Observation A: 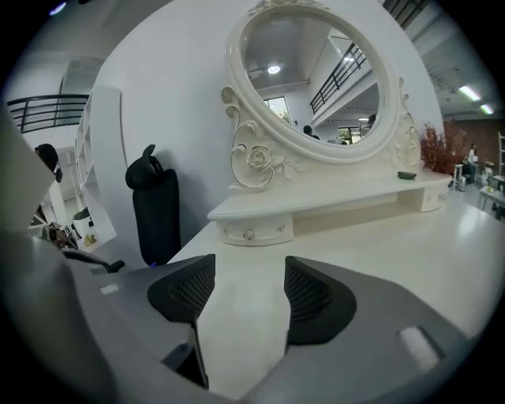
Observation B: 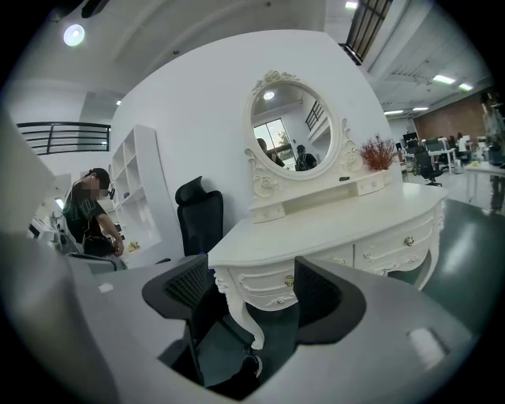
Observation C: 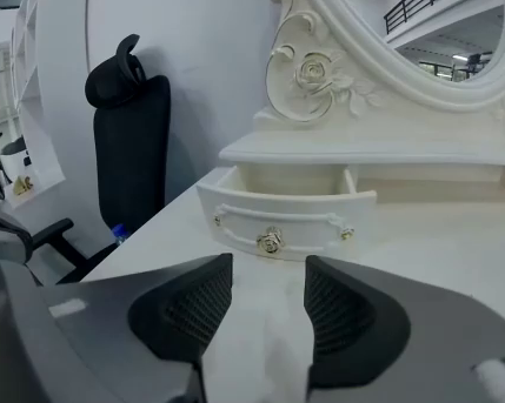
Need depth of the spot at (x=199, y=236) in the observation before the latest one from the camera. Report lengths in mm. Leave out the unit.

787

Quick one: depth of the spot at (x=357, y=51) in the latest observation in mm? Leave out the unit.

175

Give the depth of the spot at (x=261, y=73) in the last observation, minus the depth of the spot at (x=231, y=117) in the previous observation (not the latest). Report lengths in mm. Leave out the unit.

-395

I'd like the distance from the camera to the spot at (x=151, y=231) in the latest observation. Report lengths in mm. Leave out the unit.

252

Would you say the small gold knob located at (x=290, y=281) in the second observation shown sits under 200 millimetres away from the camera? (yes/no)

no

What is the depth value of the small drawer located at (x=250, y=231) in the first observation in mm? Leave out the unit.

242

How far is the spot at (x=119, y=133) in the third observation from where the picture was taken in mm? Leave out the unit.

436

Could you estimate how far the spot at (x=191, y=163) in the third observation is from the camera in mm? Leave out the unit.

531

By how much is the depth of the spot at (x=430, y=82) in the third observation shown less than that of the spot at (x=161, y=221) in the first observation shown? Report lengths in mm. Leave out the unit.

254

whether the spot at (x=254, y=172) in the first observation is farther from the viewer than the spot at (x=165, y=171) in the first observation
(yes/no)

no

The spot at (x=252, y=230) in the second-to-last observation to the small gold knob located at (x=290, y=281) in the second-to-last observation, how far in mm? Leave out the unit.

277

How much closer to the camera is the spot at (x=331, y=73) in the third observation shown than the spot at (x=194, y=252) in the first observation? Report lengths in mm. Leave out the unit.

68

